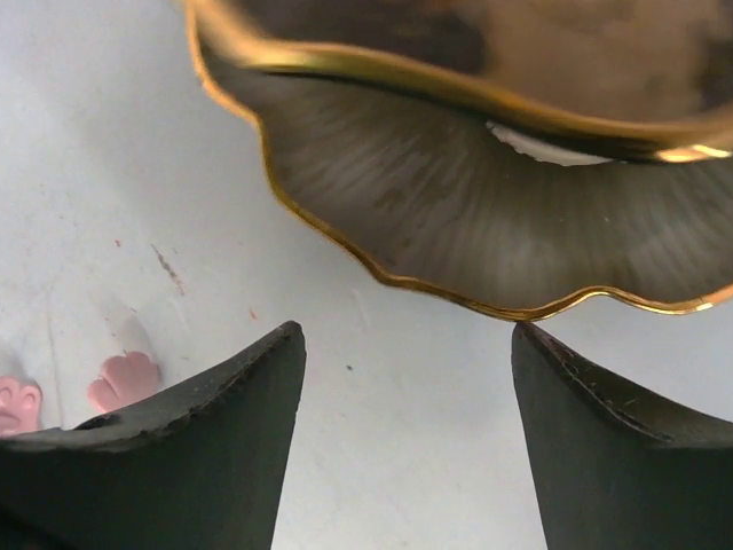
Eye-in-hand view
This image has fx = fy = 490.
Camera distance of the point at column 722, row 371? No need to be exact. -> 16 cm
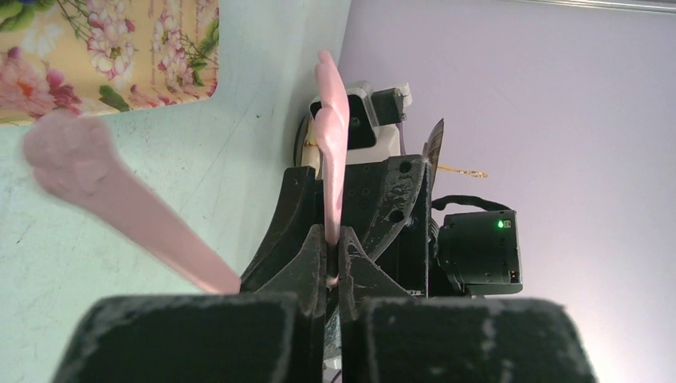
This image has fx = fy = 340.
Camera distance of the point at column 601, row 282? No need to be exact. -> 76 cm
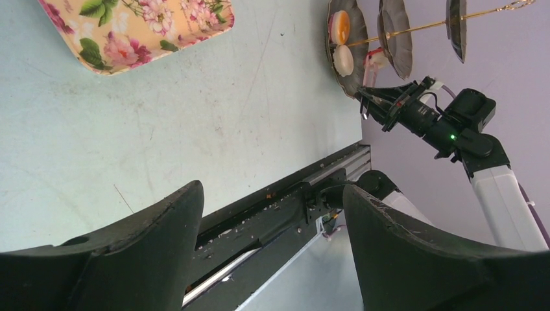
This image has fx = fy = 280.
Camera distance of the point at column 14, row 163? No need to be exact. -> 21 cm
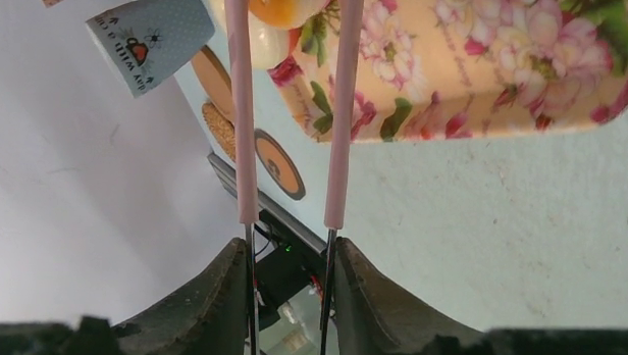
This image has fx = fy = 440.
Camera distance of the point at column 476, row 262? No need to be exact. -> 24 cm
